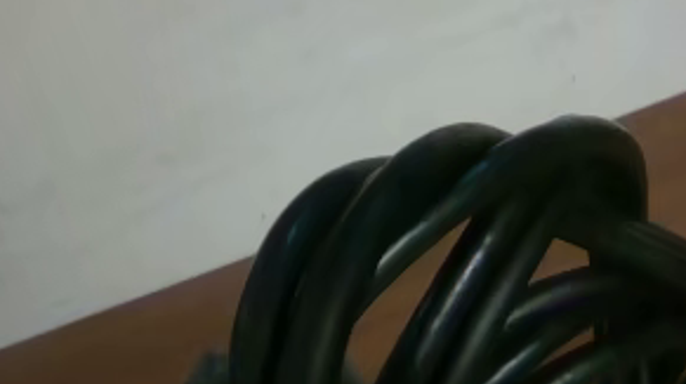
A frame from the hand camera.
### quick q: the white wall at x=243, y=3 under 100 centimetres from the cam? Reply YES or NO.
YES

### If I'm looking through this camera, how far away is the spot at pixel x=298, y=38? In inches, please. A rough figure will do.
around 21 inches

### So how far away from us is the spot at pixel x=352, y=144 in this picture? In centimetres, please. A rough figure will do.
around 59 centimetres

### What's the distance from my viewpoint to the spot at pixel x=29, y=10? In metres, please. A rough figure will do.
around 0.49 metres

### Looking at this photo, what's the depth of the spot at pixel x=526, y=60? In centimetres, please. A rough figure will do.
around 57 centimetres

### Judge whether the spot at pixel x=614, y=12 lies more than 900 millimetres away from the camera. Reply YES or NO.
NO

